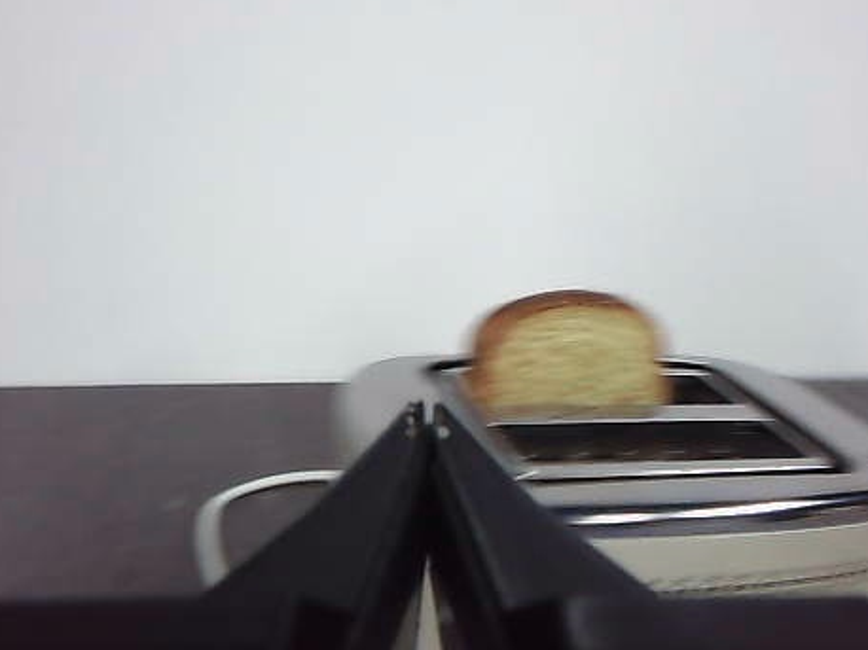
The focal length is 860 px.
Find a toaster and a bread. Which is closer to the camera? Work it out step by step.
Toaster: at (738, 489), depth ~ 34.3 cm
Bread: at (569, 351), depth ~ 41.4 cm
Depths: 34.3 < 41.4
Closer: toaster
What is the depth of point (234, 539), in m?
0.580
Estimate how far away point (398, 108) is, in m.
0.770
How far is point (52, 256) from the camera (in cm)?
72.8
